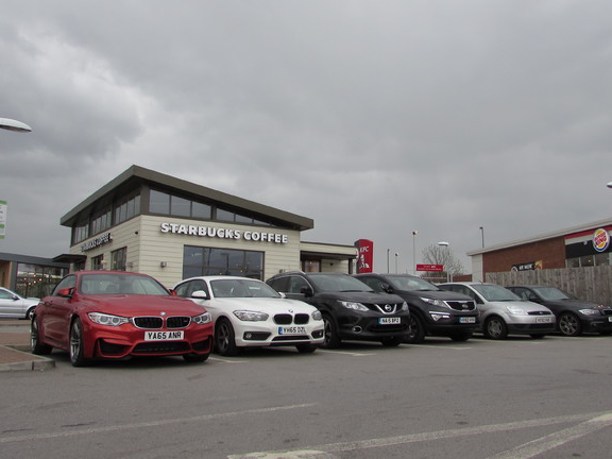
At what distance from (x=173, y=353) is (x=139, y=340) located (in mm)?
603

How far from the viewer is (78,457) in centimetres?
378

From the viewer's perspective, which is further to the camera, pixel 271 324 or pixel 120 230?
pixel 120 230

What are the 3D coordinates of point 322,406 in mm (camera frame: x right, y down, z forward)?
(158, 1710, 5405)

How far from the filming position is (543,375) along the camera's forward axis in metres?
7.42

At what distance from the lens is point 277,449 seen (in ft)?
13.0

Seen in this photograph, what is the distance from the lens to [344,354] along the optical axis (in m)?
10.1

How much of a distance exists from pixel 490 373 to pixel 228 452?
4.79 m

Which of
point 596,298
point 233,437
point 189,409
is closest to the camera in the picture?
point 233,437

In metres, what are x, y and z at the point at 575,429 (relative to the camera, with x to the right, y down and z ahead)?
(2.17, 1.62, 4.55)

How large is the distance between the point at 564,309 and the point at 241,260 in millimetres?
15293

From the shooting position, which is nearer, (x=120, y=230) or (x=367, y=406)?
(x=367, y=406)

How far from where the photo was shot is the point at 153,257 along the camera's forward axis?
79.7 ft

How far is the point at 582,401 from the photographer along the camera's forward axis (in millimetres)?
5715

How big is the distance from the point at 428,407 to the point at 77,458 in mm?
3165

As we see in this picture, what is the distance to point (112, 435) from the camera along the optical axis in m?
4.34

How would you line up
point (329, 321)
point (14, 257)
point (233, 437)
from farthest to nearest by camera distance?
point (14, 257) → point (329, 321) → point (233, 437)

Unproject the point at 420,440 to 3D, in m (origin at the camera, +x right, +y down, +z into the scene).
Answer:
(0.86, 1.59, 4.24)

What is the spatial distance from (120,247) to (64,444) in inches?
926

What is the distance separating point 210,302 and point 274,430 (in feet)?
19.3

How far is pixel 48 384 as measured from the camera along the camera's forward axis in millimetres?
6594

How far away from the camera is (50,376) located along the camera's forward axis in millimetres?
7153

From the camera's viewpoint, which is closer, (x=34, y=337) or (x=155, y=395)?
(x=155, y=395)
